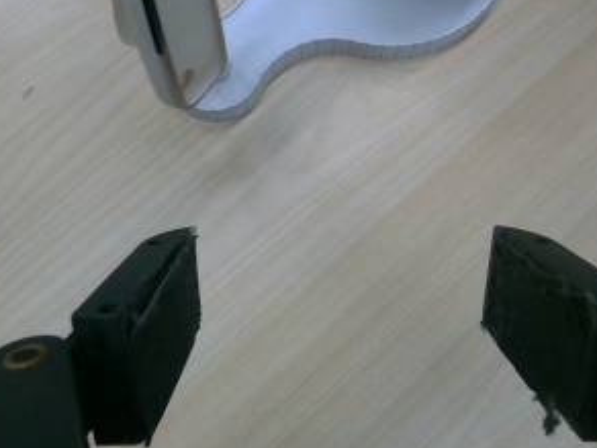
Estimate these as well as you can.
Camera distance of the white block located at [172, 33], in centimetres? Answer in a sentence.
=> Relative to the camera, the white block located at [172, 33] sits at a depth of 17.0 centimetres.
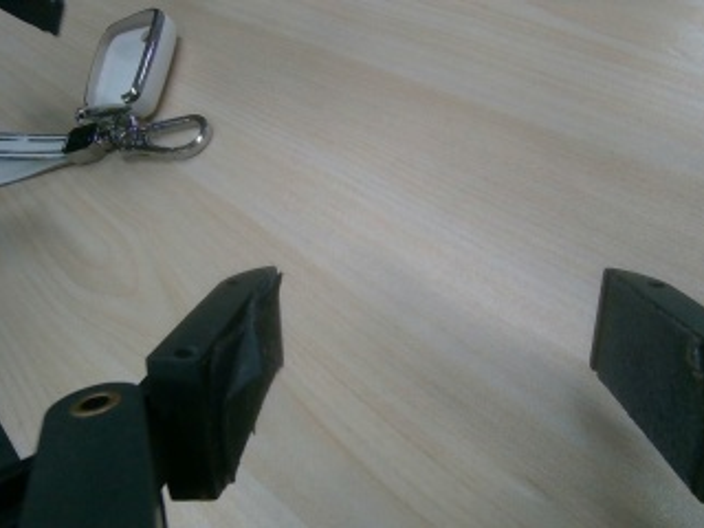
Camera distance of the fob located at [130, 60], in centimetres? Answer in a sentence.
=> Relative to the camera, the fob located at [130, 60] sits at a depth of 24.0 centimetres.
